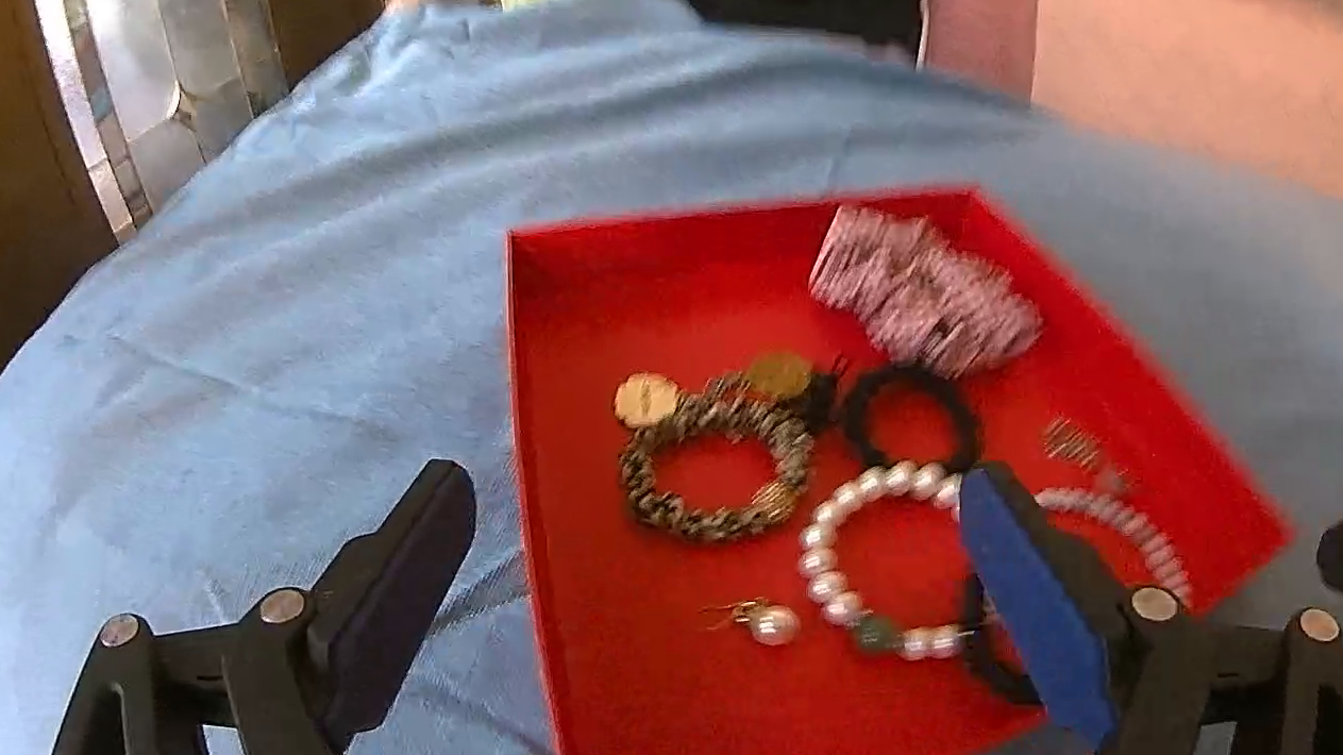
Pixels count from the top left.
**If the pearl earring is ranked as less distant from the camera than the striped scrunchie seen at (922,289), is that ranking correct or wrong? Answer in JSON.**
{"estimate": "correct"}

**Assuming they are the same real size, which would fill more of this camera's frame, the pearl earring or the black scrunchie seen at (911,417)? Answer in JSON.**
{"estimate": "the pearl earring"}

